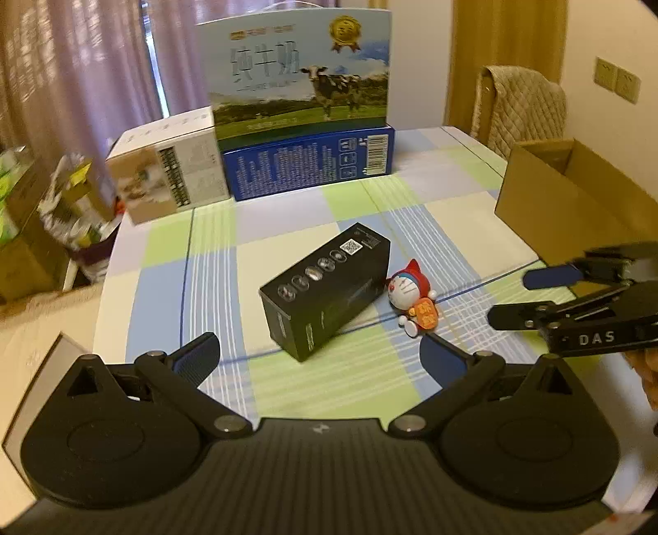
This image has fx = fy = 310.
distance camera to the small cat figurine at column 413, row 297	30.0 cm.
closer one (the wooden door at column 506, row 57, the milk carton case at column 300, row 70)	The milk carton case.
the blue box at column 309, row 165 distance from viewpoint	48.0 cm.
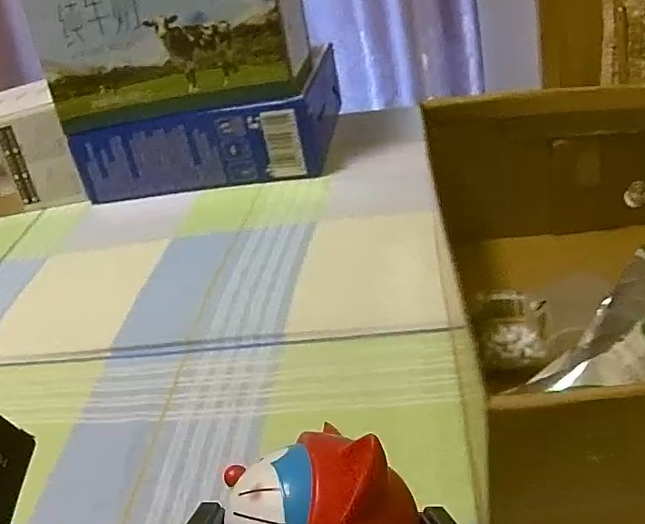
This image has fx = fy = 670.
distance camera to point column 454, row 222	56.3 cm.
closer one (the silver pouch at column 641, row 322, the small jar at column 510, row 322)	The silver pouch.
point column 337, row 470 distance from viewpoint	12.4 cm.
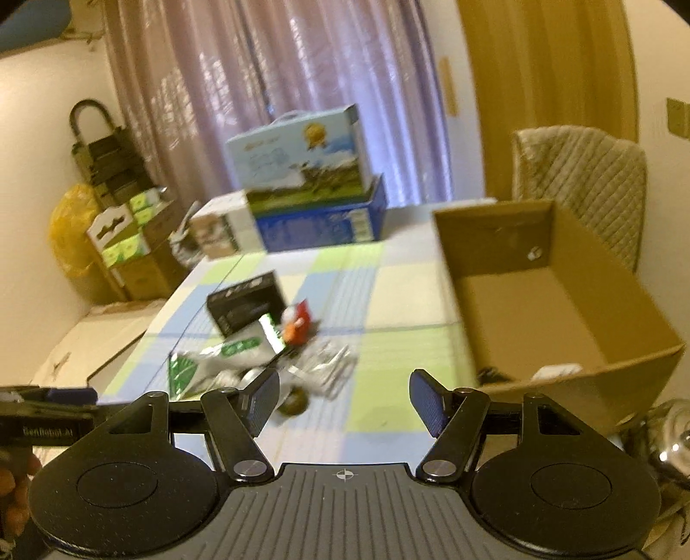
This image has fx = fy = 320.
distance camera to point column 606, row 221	64.2 cm.
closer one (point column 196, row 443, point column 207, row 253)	Point column 196, row 443.
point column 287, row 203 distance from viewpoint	68.2 cm.
